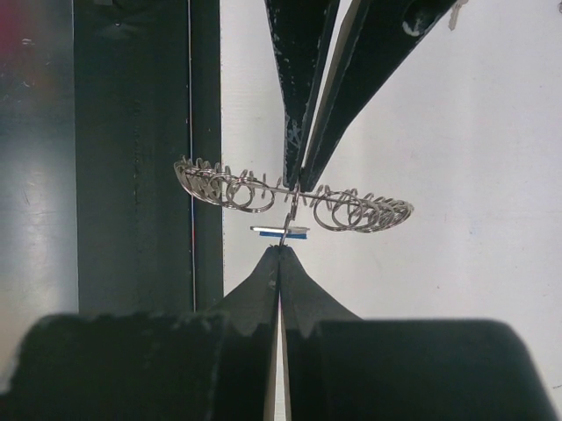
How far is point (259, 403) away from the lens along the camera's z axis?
6.5cm

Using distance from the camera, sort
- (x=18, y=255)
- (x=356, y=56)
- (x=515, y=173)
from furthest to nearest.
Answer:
1. (x=515, y=173)
2. (x=18, y=255)
3. (x=356, y=56)

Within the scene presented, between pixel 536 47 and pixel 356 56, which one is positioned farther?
pixel 536 47

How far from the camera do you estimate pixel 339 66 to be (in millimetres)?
96

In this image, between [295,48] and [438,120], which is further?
[438,120]

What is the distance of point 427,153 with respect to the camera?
41.0 centimetres

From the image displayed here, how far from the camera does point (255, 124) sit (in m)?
0.401

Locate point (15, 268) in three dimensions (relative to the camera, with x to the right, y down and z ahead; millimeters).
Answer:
(-307, 62, 390)

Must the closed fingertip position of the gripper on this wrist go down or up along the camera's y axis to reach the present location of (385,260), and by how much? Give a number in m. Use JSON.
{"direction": "down", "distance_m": 0.037}

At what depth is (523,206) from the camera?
0.417 metres

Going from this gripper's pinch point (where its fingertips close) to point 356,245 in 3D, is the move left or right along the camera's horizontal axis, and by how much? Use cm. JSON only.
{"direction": "right", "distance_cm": 9.1}

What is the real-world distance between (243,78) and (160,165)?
14.0 cm

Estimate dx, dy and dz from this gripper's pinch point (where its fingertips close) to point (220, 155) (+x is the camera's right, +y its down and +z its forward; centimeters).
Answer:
(-7.0, -8.7, 25.3)

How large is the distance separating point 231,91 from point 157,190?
0.472 feet

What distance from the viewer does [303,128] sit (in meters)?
0.117

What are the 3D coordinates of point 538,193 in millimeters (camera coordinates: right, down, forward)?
(316, -27, 418)

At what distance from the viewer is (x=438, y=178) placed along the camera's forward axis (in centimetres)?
41.2

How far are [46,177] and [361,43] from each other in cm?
41.9

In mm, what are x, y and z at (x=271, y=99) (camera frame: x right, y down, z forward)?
(-12, -136, 401)

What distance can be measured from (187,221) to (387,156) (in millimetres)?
249

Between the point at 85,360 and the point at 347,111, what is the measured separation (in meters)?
0.097

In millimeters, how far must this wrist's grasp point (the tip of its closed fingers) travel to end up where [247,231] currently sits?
257

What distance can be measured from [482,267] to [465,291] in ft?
0.117

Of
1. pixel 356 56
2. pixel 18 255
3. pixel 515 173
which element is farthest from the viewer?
pixel 515 173

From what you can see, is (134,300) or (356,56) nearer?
(356,56)

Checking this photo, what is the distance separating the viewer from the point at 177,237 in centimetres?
39.9

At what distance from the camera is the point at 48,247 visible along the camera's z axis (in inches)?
15.41
